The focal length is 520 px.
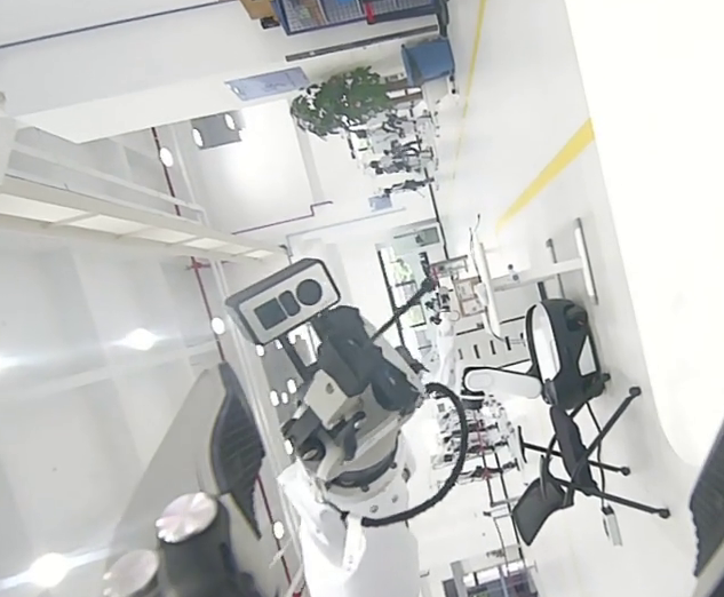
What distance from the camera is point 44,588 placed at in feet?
15.70

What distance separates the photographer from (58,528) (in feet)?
16.64

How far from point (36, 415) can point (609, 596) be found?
17.241ft

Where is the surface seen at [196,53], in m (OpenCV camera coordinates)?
(-1.419, -2.257, 5.417)

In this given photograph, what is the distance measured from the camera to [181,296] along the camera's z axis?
24.491 ft

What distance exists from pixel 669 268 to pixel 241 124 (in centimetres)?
767.6

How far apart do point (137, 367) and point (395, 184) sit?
3.81m

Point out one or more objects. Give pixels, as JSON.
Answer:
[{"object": "tie", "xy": [404, 307]}]

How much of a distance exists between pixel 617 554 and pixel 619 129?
380.4 cm

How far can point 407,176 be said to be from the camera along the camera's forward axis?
7131 mm

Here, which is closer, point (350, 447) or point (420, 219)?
point (350, 447)

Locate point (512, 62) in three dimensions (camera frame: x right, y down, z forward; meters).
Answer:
(1.020, -1.546, 3.298)

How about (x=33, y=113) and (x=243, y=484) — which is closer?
(x=243, y=484)

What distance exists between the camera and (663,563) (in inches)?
94.98

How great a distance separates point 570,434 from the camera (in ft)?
8.70

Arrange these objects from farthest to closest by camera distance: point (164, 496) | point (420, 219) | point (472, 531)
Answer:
1. point (420, 219)
2. point (472, 531)
3. point (164, 496)

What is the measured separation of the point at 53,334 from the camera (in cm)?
573.8

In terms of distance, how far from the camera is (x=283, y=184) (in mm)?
7658
